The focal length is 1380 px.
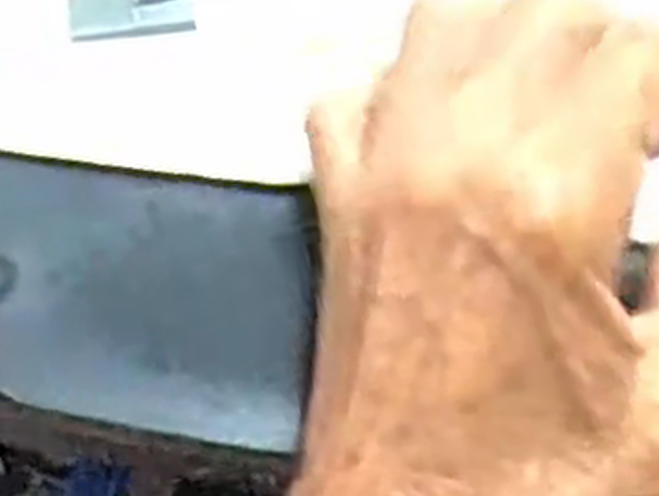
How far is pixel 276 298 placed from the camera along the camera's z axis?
27.0 cm

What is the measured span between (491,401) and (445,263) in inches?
0.84

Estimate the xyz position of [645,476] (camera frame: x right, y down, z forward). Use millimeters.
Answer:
(48, 35, 211)

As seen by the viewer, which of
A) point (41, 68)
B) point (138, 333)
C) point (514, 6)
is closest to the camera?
point (514, 6)

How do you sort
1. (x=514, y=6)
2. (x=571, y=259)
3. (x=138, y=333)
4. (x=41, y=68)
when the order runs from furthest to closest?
1. (x=41, y=68)
2. (x=138, y=333)
3. (x=514, y=6)
4. (x=571, y=259)

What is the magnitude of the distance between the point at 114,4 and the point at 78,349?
8.1 centimetres

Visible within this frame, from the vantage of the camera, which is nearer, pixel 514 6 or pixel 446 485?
pixel 446 485

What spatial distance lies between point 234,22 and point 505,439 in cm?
13.1

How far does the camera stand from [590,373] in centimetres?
20.5

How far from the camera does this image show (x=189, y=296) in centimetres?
27.0

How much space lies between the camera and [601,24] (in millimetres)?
228

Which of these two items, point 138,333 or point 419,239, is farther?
point 138,333

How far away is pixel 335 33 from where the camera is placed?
0.299 m

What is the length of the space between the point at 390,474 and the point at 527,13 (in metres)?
0.082

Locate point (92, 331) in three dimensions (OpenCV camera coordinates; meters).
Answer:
(-0.046, 0.016, 0.266)

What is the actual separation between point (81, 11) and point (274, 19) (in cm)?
4.2

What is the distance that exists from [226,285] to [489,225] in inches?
3.24

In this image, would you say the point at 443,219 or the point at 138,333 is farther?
the point at 138,333

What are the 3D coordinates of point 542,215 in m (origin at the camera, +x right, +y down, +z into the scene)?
(0.030, -0.005, 0.199)

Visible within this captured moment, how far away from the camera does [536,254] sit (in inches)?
7.82

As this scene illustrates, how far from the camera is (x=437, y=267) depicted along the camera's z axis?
207mm

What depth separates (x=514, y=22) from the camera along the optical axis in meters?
0.236

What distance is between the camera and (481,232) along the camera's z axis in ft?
0.663
